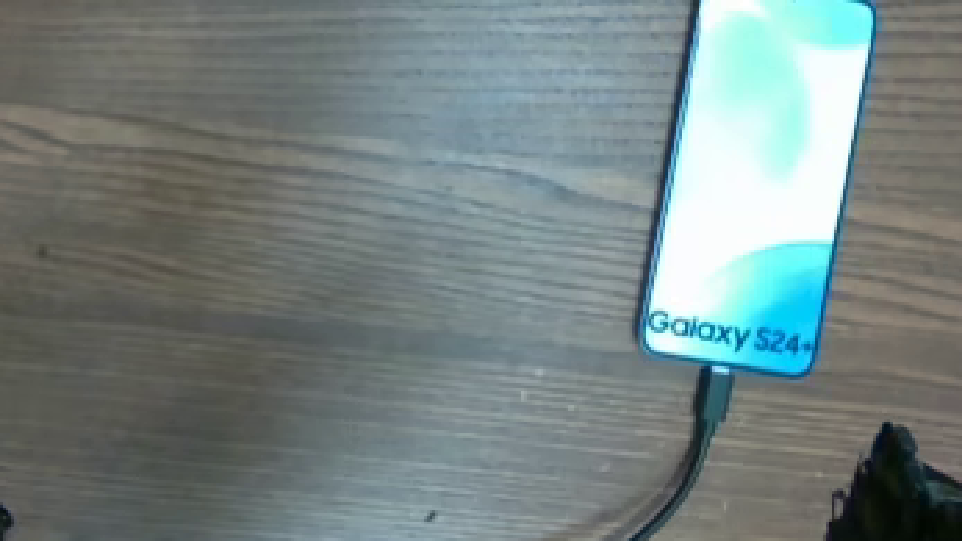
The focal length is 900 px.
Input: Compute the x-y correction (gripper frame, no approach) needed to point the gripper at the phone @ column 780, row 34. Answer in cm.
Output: 14.0 cm to the right; 3.6 cm down
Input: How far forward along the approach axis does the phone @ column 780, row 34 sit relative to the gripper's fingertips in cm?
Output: ~28.2 cm
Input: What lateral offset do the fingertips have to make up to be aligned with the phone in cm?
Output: 14.0 cm to the right
